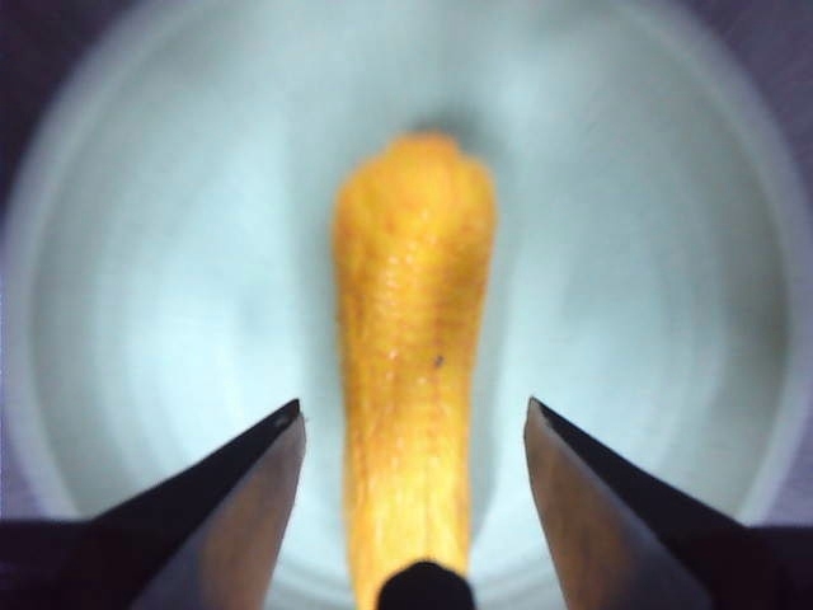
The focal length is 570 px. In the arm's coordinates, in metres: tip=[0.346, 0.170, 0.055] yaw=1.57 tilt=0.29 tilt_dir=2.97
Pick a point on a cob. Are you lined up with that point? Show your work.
Cob: at (413, 381)
Where the gripper would land: (414, 407)
Error right in the image ≈ -0.001 m
Error up in the image ≈ 0.007 m
Image right, in the arm's axes = (cos(yaw), sin(yaw)) = (cos(1.57), sin(1.57)) = (0.001, 1.000)
Image up, in the arm's axes = (-sin(yaw), cos(yaw)) = (-1.000, 0.001)
Move = error right × image right + error up × image up = -0.001 × (0.001, 1.000) + 0.007 × (-1.000, 0.001) = (-0.007, -0.001) m
Goal = tip + move = (0.346, 0.170) + (-0.007, -0.001) = (0.339, 0.169) m
Distance to move = √((-0.007)² + (-0.001)²) = 0.007 m
Lined up (within 0.02 m)? 0.007 < 0.02, so yes
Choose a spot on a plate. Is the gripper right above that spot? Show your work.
Plate: at (151, 281)
Where the gripper would land: (414, 407)
Error right in the image ≈ -0.073 m
Error up in the image ≈ 0.029 m
Image right, in the arm's axes = (cos(yaw), sin(yaw)) = (cos(1.57), sin(1.57)) = (0.001, 1.000)
Image up, in the arm's axes = (-sin(yaw), cos(yaw)) = (-1.000, 0.001)
Move = error right × image right + error up × image up = -0.073 × (0.001, 1.000) + 0.029 × (-1.000, 0.001) = (-0.029, -0.073) m
Goal = tip + move = (0.346, 0.170) + (-0.029, -0.073) = (0.317, 0.097) m
Distance to move = √((-0.029)² + (-0.073)²) = 0.079 m
Lined up (within 0.02 m)? 0.079 ≥ 0.02, so no
